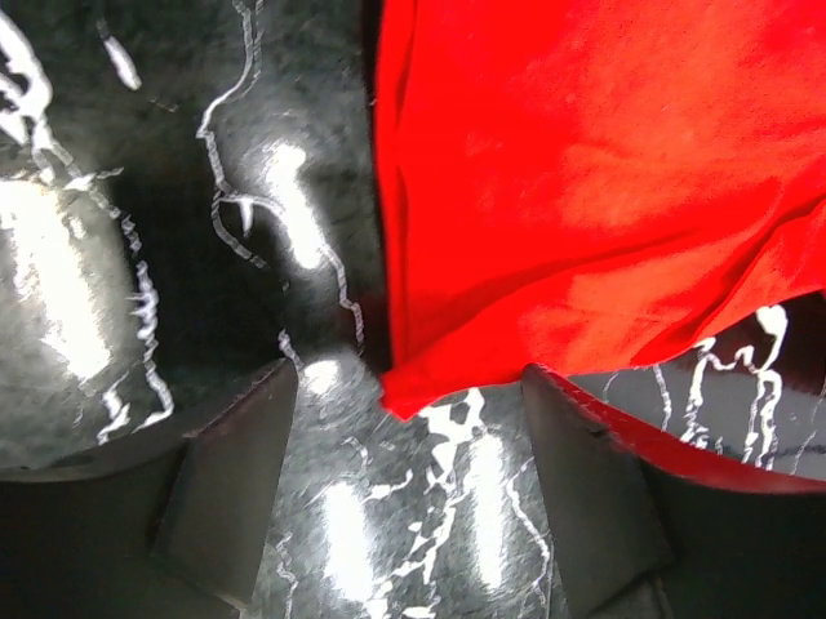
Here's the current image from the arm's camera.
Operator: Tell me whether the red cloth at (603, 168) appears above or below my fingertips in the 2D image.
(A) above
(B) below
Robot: A
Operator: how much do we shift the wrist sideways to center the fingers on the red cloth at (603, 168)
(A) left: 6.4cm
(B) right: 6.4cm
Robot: B
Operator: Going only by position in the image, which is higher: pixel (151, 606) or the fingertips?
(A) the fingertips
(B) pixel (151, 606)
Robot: A
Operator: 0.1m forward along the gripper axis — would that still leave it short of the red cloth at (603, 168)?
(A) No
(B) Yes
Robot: A
